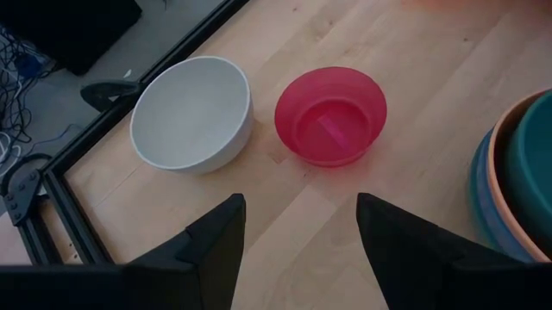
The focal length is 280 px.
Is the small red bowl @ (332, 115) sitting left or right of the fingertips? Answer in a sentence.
For alignment with the small red bowl @ (332, 115), the direction of travel is right.
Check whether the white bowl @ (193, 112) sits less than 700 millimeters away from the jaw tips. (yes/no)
Yes.
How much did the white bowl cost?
Can't tell from the photo.
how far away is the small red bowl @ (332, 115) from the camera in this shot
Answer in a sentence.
The photo places the small red bowl @ (332, 115) at a depth of 343 millimeters.
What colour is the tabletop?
Light wood brown.
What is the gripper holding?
The gripper isn't holding anything.
